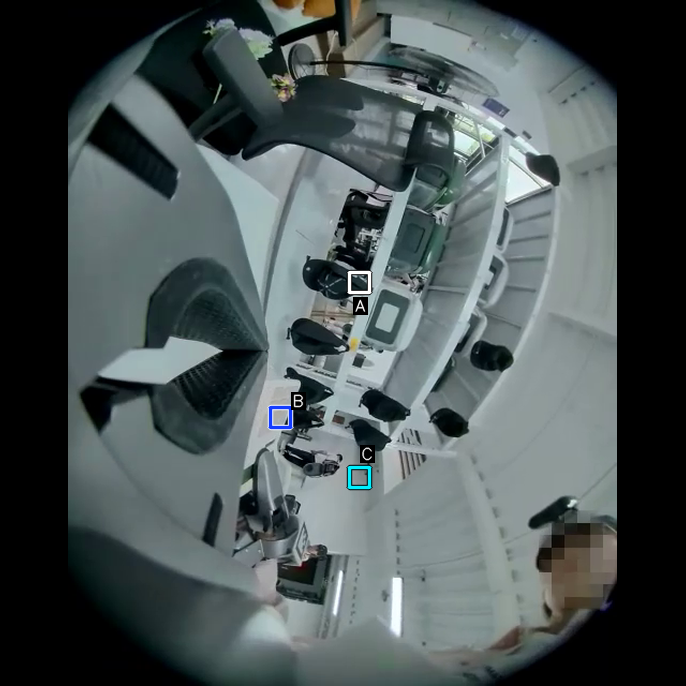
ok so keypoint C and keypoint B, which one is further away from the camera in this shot Keypoint C
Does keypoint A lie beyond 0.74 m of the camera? No
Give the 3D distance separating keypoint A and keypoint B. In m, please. Roughly 0.52 m
